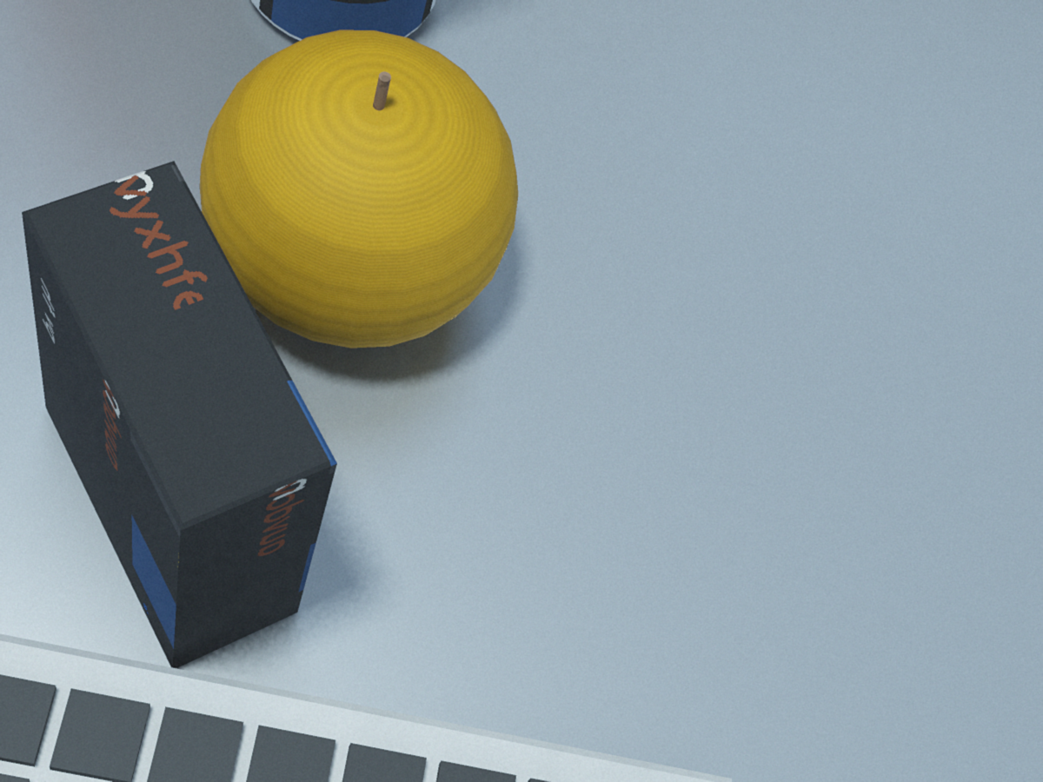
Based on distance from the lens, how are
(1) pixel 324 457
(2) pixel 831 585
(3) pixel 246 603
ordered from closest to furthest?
(1) pixel 324 457 → (3) pixel 246 603 → (2) pixel 831 585

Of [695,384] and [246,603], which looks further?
[695,384]

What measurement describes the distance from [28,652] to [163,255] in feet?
0.302

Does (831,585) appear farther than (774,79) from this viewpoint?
No

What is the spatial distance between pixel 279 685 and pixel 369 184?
109mm

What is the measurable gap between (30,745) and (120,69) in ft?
0.581

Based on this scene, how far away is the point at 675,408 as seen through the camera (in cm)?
40.4

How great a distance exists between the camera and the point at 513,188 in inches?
14.41

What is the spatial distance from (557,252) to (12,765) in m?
0.181

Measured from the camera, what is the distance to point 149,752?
32.9 centimetres

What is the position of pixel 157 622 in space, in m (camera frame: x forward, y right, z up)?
(0.342, -0.076, -0.048)

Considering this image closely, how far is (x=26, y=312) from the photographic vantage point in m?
0.380

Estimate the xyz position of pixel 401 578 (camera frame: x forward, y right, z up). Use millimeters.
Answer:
(371, -27, -42)

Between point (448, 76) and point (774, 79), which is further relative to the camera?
point (774, 79)

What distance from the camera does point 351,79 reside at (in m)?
0.347

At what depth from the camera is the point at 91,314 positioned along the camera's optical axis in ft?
0.951

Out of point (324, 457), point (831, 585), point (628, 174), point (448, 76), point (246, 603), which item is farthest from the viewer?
point (628, 174)

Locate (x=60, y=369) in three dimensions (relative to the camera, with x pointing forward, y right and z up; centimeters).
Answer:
(32.8, -9.2, 0.4)

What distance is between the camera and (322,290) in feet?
1.142

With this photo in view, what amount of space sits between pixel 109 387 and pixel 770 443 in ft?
0.590

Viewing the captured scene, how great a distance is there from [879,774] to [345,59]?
0.654 ft

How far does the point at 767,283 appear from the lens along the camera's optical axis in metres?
0.426

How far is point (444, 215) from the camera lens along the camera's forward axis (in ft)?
1.137
